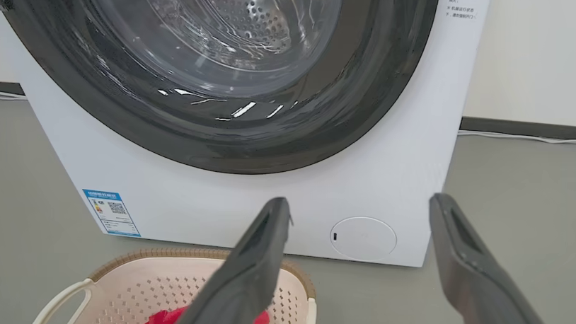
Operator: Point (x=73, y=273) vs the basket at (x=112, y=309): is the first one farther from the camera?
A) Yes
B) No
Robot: A
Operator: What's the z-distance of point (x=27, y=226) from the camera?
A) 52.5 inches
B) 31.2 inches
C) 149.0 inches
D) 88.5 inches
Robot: B
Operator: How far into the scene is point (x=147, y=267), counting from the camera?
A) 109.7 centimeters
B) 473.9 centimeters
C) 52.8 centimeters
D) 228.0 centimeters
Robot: C
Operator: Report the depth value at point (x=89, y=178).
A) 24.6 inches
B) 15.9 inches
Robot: A
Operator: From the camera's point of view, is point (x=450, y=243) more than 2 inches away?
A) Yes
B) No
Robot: A
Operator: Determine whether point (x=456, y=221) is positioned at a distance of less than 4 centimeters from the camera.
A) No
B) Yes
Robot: A
